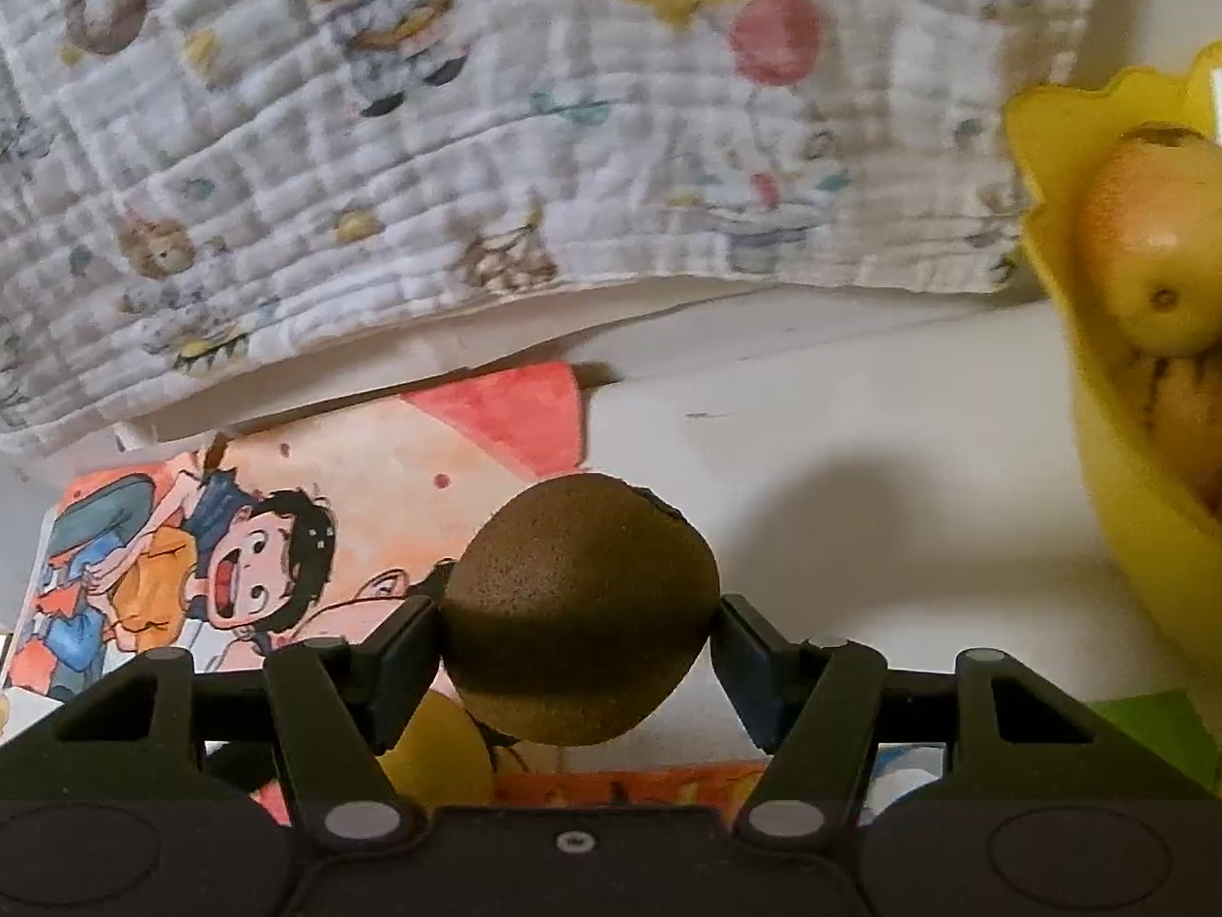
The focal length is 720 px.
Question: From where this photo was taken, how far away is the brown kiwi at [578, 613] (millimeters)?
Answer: 124mm.

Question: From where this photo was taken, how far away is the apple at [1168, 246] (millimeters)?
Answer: 118mm.

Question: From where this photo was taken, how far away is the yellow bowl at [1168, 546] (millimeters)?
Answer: 115mm.

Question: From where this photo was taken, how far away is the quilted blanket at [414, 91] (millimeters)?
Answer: 177mm.

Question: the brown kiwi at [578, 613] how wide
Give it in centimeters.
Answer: 4.8cm.

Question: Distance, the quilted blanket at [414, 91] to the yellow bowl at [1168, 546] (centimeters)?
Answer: 21.7cm.

